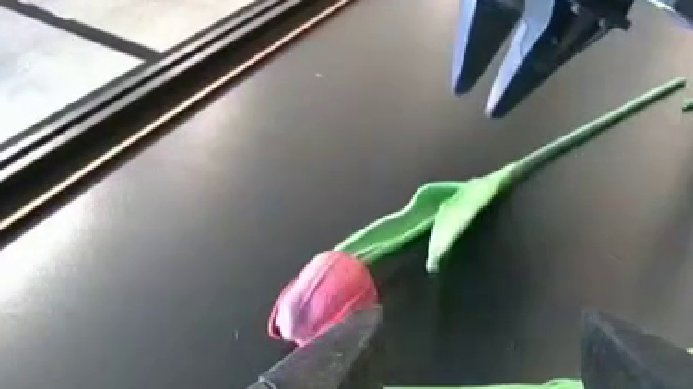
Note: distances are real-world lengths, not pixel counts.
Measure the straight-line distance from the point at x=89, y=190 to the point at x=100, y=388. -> 0.12 metres.
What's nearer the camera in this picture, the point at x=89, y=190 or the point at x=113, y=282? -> The point at x=113, y=282.
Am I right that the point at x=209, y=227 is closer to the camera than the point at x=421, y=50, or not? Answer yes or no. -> Yes.
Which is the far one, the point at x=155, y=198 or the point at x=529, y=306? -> The point at x=155, y=198.
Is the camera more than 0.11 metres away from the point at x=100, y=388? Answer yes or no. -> Yes.
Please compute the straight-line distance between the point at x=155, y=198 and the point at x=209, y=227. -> 0.04 metres.
